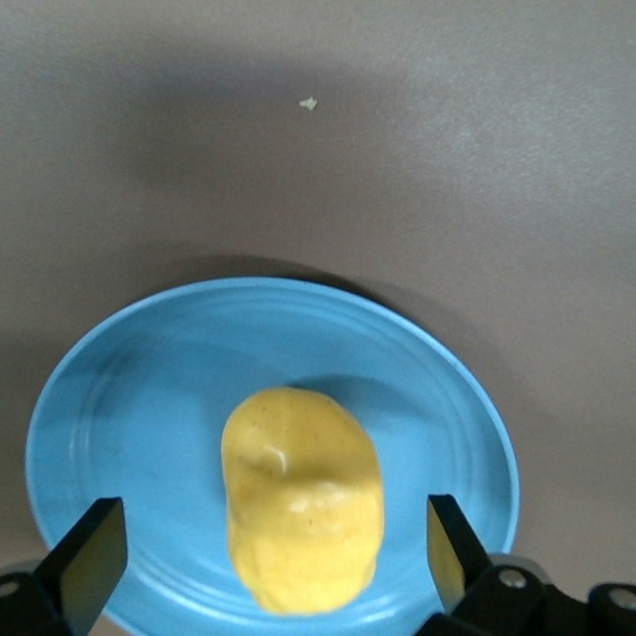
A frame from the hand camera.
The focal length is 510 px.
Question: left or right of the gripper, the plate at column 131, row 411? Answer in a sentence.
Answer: In this image, the plate at column 131, row 411 sits on the gripper's left.

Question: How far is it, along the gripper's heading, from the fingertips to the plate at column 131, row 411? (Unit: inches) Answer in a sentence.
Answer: Ignoring sideways offset, the plate at column 131, row 411 is ahead of the fingertips along the gripper's pointing direction by 2 in.

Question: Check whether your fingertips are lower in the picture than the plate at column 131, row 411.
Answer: Yes.

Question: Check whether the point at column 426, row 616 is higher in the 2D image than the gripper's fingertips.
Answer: No.

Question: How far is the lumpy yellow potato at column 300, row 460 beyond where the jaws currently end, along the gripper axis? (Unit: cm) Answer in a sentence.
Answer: The gripper's remaining advance to be level with the lumpy yellow potato at column 300, row 460 is 1 cm.

